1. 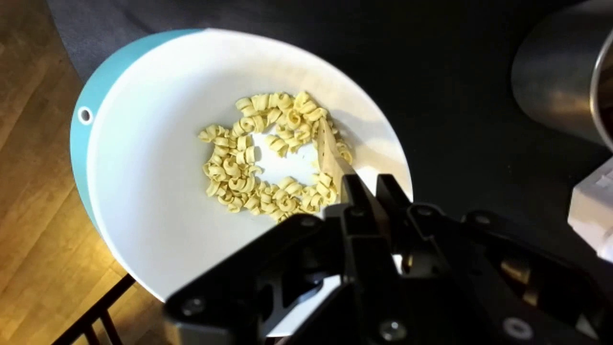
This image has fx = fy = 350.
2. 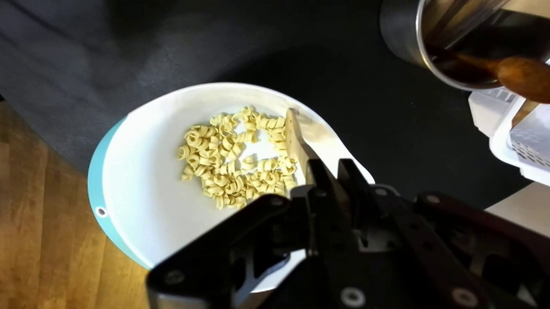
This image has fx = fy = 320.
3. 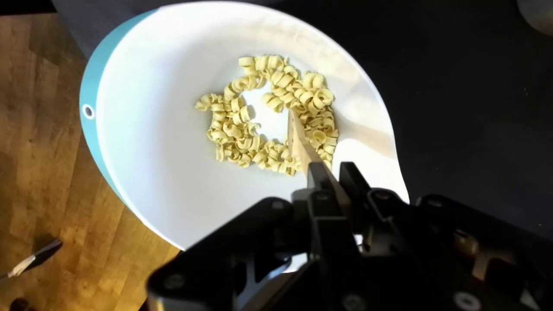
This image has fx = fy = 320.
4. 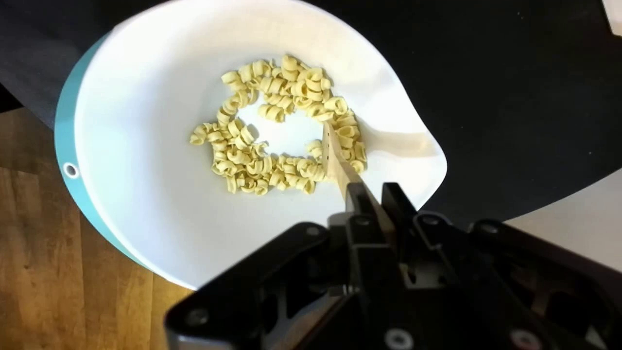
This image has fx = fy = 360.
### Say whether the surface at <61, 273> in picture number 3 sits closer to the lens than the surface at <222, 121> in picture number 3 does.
no

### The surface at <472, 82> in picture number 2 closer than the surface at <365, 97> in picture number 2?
yes

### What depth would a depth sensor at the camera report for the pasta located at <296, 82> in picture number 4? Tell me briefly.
It's 36.1 cm away.

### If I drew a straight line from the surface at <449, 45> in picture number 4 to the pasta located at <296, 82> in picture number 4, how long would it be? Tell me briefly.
My estimate is 18.8 cm.

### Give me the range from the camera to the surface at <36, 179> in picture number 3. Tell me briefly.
Maybe 182.0 cm.

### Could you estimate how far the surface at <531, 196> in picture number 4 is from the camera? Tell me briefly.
Looks like 46.6 cm.

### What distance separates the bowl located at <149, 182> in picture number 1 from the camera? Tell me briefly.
It's roughly 39.9 cm from the lens.

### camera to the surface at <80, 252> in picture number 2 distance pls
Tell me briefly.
It's roughly 168.8 cm from the lens.

